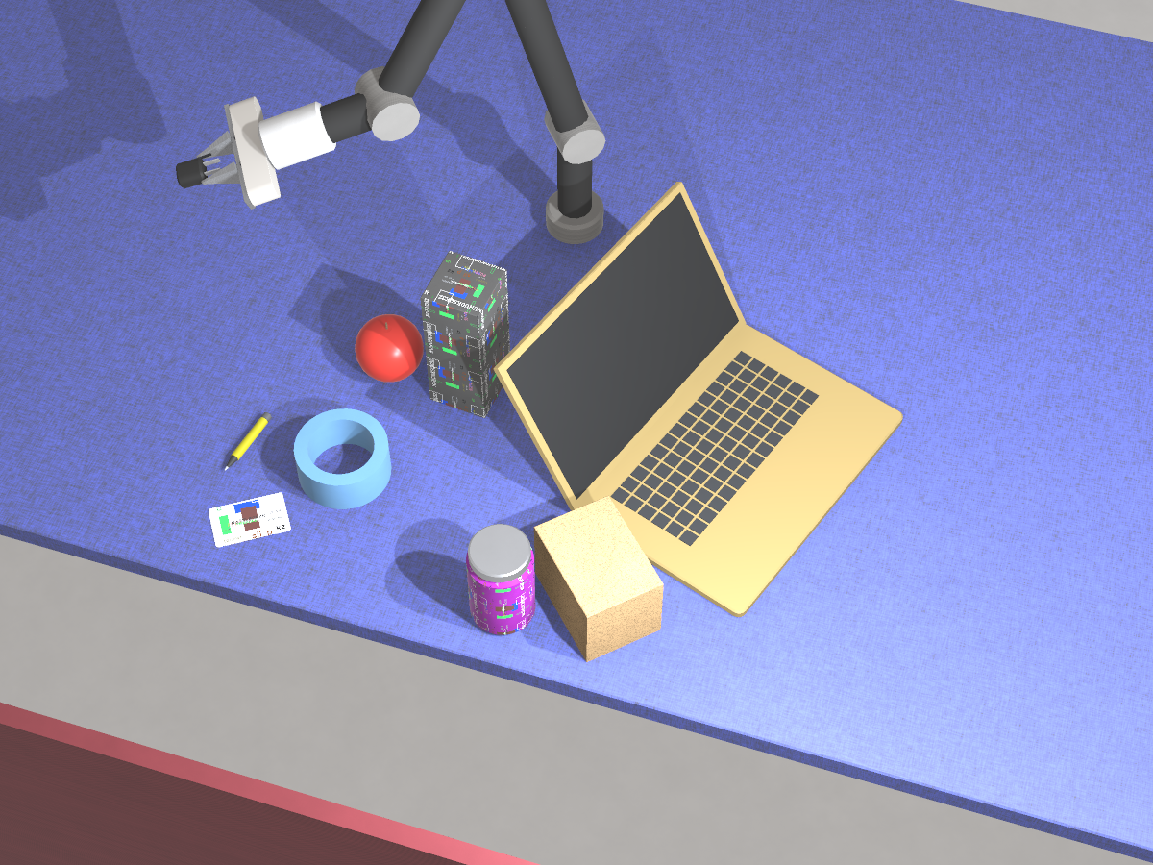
Along the viewing direction, how far away is the pen at [249, 439]? (in m)

2.38

Length of the straight line joining the jar at [501, 579] and the box at [465, 333]? (in m)

0.31

distance camera the laptop at [689, 412]
(in m)

2.40

Of the two, the surface at [530, 90] and the jar at [501, 579], which is closest to the camera?

jar at [501, 579]

Find the real distance, not the image one, between the laptop at [689, 412] and the pen at [249, 439]. (in m)

0.51

